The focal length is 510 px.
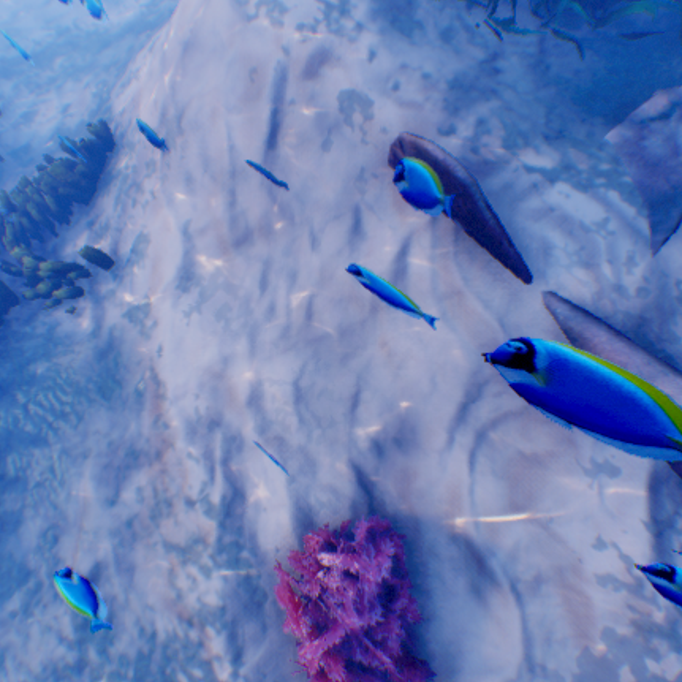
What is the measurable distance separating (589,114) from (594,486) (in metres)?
3.89

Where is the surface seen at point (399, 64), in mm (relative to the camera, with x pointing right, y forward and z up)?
(632, 5716, 3053)

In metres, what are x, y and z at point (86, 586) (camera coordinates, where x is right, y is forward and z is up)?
(-1.80, 3.44, -1.73)

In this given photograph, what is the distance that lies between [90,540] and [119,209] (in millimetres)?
4531

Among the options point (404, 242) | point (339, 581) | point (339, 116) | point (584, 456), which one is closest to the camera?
point (339, 581)

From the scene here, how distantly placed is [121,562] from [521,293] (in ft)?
16.5

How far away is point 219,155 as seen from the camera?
244 inches

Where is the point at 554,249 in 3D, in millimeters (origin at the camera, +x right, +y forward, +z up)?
(2064, 5056, 887)

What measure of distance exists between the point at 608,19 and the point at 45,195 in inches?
339

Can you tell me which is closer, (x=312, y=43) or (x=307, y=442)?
(x=307, y=442)

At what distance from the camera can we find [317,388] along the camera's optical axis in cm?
522

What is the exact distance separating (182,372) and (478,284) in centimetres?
347

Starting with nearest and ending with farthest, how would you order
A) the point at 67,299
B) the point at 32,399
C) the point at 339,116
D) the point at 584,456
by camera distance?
the point at 584,456 < the point at 339,116 < the point at 32,399 < the point at 67,299

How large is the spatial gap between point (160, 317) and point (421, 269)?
3340 millimetres

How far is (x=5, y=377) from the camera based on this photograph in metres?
6.72

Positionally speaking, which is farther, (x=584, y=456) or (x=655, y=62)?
(x=655, y=62)

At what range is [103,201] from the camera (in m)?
7.61

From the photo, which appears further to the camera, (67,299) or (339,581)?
(67,299)

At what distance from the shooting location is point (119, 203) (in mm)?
7310

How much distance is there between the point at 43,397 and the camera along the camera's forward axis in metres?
6.47

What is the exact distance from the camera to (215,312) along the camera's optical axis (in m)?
5.98

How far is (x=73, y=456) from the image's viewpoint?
5980mm

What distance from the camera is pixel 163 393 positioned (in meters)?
5.90
